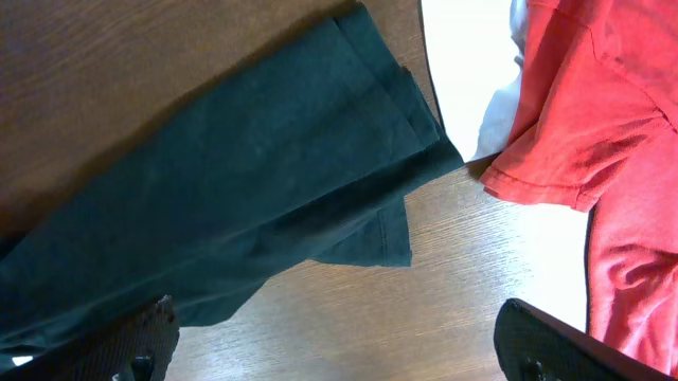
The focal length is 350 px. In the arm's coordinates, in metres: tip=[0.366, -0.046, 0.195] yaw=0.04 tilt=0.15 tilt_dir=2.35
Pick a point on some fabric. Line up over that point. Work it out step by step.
Fabric: at (265, 185)
Going straight down, the gripper lands at: (361, 158)
Offset right in the image ≈ -0.081 m
Offset up in the image ≈ -0.027 m
Image right, in the arm's axes = (cos(yaw), sin(yaw)) = (cos(0.04), sin(0.04)) = (0.999, 0.040)
Image up, in the arm's axes = (-sin(yaw), cos(yaw)) = (-0.040, 0.999)
Move = offset right × image right + offset up × image up = -0.081 × (0.999, 0.040) + (-0.027) × (-0.040, 0.999) = (-0.080, -0.030) m
Target = tip + move = (0.366, -0.046) + (-0.080, -0.030) = (0.286, -0.076) m
Distance to move = √((-0.080)² + (-0.030)²) = 0.085 m
Lined up before the move (within 0.02 m)? 0.085 ≥ 0.02, so no
